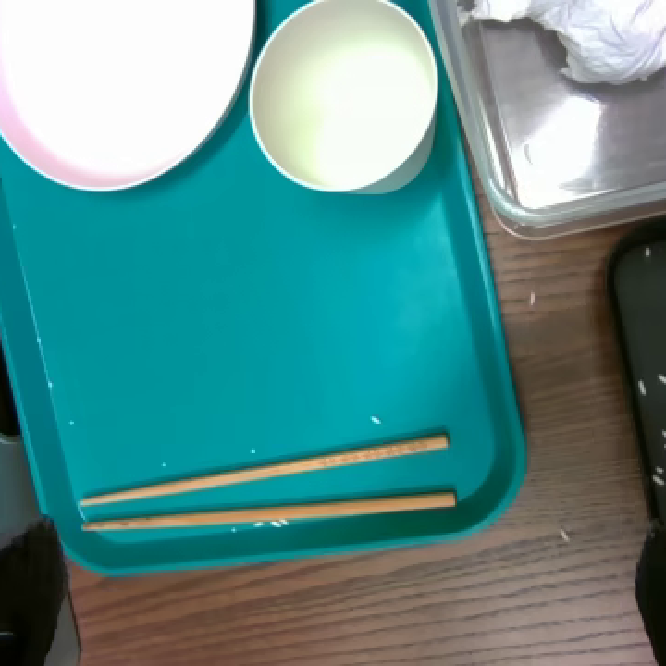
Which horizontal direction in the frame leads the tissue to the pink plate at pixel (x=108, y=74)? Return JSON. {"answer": "left"}
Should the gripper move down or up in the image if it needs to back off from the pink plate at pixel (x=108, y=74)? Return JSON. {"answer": "down"}
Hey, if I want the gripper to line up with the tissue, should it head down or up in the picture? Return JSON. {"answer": "up"}
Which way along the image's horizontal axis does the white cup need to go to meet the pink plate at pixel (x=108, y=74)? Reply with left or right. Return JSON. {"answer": "left"}
